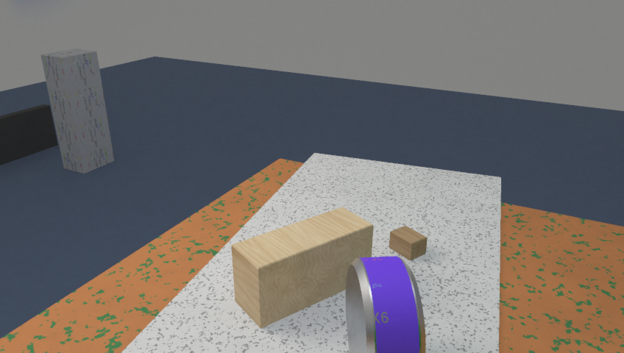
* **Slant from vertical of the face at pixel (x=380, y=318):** 45 degrees
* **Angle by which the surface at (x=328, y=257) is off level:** 90 degrees
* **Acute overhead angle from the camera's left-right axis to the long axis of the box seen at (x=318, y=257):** 36 degrees
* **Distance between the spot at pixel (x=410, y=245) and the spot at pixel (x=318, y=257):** 11.1 cm
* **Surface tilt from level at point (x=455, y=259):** 0 degrees
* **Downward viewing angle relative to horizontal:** 24 degrees
